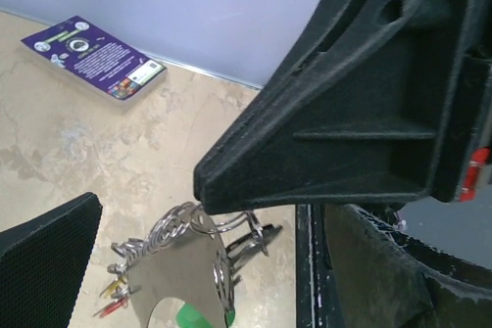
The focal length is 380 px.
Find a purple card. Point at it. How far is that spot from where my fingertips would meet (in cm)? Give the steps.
Where the fingertips would meet: pixel (212, 203), depth ≈ 14.8 cm
Purple card: pixel (76, 47), depth ≈ 63.0 cm
Ahead = object depth − fingertip depth = 63.0 − 14.8 = 48.2 cm
Right of the fingertips ≈ -25.2 cm
Down from the fingertips ≈ -17.8 cm
Straight-line distance = √(ahead² + right² + down²) = √(48.2² + (-25.2)² + (-17.8)²) = 57.2 cm
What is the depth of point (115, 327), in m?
0.40
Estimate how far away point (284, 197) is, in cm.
12.6
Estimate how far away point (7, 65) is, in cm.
59.0
